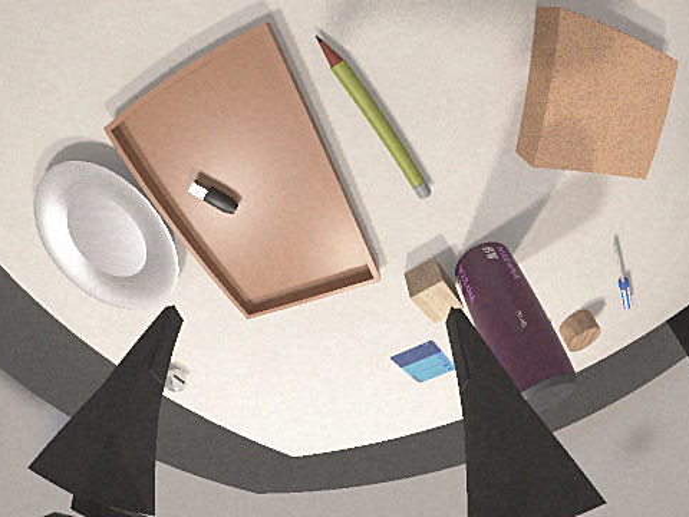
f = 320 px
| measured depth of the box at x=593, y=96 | 142 millimeters |
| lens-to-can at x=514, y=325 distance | 184 millimeters |
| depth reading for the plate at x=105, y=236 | 225 millimeters |
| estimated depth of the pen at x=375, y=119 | 176 millimeters |
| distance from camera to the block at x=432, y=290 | 243 millimeters |
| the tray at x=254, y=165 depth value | 199 millimeters |
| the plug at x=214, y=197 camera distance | 201 millimeters |
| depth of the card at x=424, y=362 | 364 millimeters |
